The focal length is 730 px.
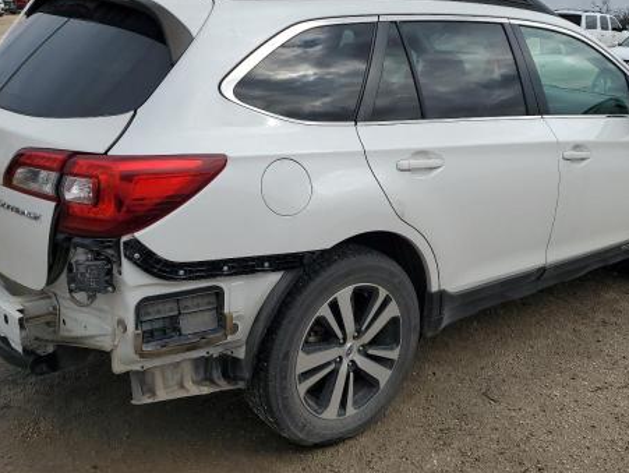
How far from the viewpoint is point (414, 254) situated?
9.89 ft

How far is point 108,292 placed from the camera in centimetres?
233

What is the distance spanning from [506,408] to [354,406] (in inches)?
30.7

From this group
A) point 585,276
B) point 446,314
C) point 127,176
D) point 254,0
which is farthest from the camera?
point 585,276

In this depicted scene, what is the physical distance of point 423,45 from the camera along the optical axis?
3.08m

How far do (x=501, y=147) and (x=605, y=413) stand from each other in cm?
130

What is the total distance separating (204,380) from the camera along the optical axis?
2.62 m

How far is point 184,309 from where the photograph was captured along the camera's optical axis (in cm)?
241

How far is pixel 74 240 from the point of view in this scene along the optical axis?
2312 millimetres

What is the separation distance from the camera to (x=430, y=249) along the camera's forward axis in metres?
3.01

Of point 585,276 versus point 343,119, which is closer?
point 343,119

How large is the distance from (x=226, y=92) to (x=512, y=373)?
6.87ft

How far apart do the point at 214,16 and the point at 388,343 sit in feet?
4.85

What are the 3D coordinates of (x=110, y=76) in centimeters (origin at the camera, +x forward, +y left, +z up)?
(249, 69, 55)

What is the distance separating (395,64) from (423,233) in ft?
2.32

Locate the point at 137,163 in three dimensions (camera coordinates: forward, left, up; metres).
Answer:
(2.25, 0.54, 0.22)

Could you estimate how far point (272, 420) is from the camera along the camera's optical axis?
2.78m

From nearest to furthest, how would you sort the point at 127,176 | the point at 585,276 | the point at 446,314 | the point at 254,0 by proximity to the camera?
the point at 127,176 < the point at 254,0 < the point at 446,314 < the point at 585,276

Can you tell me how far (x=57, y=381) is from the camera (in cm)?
353

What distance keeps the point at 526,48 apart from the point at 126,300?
7.56ft

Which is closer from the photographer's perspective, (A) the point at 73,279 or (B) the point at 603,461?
(A) the point at 73,279

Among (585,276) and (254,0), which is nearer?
(254,0)

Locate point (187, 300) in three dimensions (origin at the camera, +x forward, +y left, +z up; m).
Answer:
(2.40, 0.41, -0.21)
